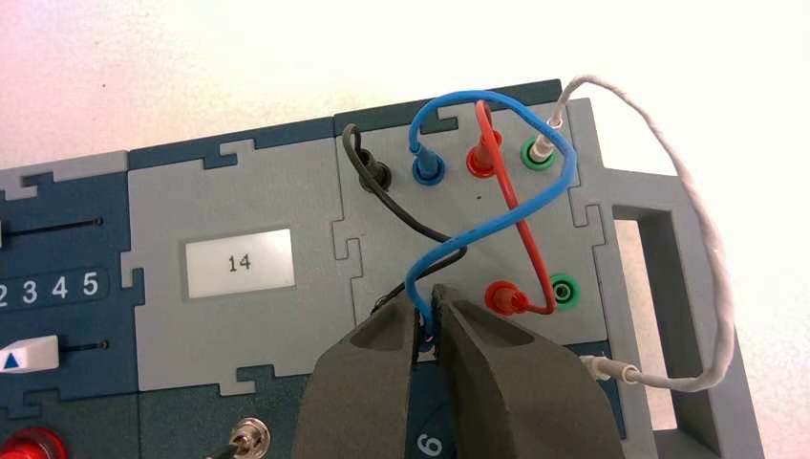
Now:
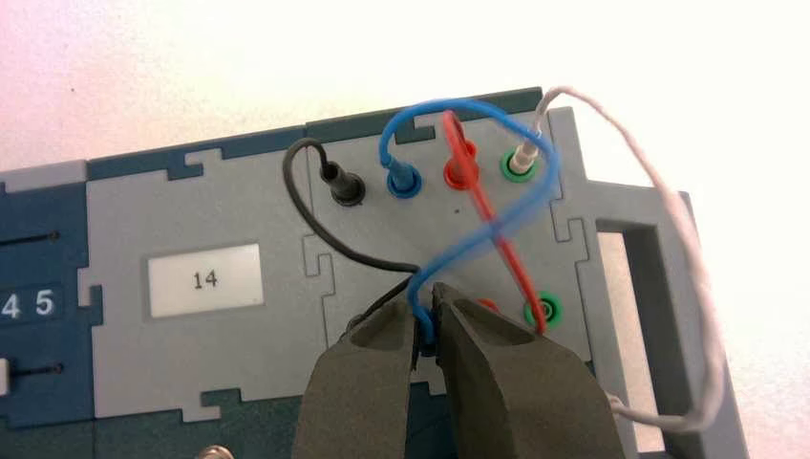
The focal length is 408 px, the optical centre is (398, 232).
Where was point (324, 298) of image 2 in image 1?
[352, 280]
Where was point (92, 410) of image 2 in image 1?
[136, 384]
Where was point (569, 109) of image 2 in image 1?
[587, 100]
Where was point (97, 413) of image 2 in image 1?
[141, 386]
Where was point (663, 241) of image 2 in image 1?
[677, 226]
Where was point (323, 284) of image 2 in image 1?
[351, 267]
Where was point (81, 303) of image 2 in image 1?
[124, 284]
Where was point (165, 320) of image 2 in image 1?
[202, 301]
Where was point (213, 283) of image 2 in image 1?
[247, 266]
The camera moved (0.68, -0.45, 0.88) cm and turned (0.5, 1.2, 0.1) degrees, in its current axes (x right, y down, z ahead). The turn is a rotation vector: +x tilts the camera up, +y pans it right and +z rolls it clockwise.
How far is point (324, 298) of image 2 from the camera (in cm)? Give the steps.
Match in image 1: (352, 280)
Lens distortion: small
Without the rotation = (352, 280) rotated by (-0.5, -1.2, -0.1) degrees = (343, 284)
Shift in x = 343 − 324 = 19 px
Pixels from centre = 343 − 398 = -55 px
Depth = (focal length × move right − pixels from centre × move ahead) ÷ shift = (408 × 0.68 − (-55) × 0.88) ÷ 19 = (277.44 − (-48.4)) ÷ 19 = 325.84 ÷ 19 = 17.1 cm
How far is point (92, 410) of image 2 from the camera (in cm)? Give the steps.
Match in image 1: (136, 384)
Lens distortion: small
Without the rotation = (136, 384) rotated by (-0.5, -1.2, -0.1) degrees = (123, 391)
Shift in x = 123 − 92 = 31 px
Pixels from centre = 123 − 398 = -275 px
Depth = (focal length × move right − pixels from centre × move ahead) ÷ shift = (408 × 0.68 − (-275) × 0.88) ÷ 31 = (277.44 − (-242)) ÷ 31 = 519.44 ÷ 31 = 16.8 cm
